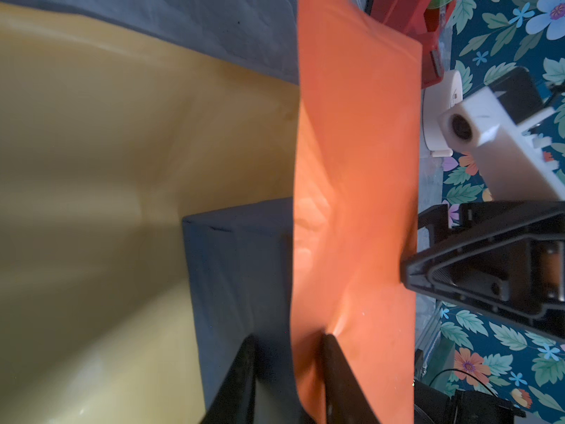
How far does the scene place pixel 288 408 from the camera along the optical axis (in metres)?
0.076

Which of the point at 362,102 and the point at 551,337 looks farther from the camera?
the point at 551,337

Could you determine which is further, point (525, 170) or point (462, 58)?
point (462, 58)

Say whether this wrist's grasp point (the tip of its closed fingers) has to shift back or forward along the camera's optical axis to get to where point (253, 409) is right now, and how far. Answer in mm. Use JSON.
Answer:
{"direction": "back", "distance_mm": 33}

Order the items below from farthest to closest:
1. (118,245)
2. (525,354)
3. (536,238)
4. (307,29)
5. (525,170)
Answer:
(525,354) > (525,170) > (536,238) > (118,245) > (307,29)

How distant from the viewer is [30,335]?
82 mm

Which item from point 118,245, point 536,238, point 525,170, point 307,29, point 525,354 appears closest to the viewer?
point 307,29

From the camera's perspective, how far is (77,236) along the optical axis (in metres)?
0.089

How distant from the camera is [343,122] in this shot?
7.7 cm

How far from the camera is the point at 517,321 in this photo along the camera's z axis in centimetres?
12.9

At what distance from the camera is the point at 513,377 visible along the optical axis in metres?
0.549

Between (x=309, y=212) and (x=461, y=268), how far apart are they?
0.409 ft

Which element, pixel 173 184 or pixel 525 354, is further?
pixel 525 354

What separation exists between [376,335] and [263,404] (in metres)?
0.075

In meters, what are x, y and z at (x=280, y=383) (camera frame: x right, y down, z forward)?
(-0.001, 0.051, 0.076)

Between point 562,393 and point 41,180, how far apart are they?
2.929ft

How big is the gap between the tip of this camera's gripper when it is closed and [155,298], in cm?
6.3

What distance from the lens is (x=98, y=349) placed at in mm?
95

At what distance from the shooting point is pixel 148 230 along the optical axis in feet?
0.344

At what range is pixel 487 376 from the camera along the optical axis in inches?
23.07

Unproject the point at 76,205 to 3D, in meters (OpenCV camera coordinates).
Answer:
(-0.074, -0.002, 0.089)

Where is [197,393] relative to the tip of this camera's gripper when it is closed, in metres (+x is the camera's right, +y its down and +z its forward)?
(-0.046, 0.036, 0.030)

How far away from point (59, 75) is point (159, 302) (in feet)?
0.288

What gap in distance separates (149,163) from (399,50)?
0.117 m

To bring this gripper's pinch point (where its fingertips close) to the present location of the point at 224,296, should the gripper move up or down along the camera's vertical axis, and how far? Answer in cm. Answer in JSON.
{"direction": "up", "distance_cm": 1.9}

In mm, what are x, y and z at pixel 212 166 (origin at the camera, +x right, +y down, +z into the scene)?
(-36, -22, 124)
